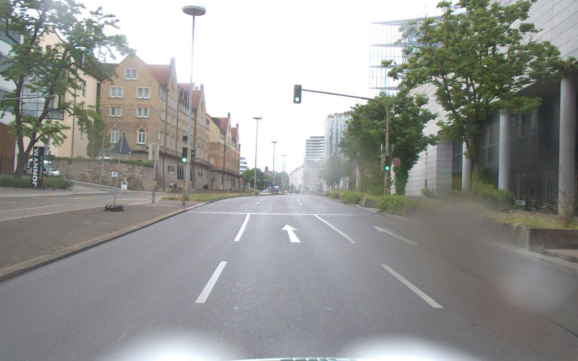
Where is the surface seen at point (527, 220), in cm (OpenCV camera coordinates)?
(530, 92, 1101)

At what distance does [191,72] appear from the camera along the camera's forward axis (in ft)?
102

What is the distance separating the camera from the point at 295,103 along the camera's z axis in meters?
26.6

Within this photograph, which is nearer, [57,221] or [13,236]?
[13,236]

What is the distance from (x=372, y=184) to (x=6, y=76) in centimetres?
3252

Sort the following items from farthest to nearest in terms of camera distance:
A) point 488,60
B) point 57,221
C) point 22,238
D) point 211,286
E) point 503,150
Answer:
point 503,150
point 488,60
point 57,221
point 22,238
point 211,286

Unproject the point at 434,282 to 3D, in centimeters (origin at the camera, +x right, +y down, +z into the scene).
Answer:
(218, 154, 751)

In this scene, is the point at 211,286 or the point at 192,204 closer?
the point at 211,286

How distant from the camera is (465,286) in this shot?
7.23 meters

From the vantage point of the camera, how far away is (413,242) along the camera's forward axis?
12.2 metres

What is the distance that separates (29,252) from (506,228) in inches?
403

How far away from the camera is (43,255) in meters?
8.82

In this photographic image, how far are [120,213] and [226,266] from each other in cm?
1062

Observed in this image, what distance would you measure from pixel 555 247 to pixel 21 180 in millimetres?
44793

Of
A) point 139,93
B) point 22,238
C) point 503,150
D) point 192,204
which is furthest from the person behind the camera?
point 139,93

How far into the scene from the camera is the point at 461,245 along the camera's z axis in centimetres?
1190

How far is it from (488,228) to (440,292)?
6332 millimetres

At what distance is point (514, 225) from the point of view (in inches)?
441

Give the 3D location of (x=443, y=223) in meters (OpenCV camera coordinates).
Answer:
(4.79, 1.40, 15.54)

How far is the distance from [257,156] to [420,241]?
6674cm

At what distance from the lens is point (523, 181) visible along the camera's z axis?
115ft

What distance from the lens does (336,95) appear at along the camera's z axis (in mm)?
26969

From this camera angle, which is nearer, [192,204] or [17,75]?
[192,204]
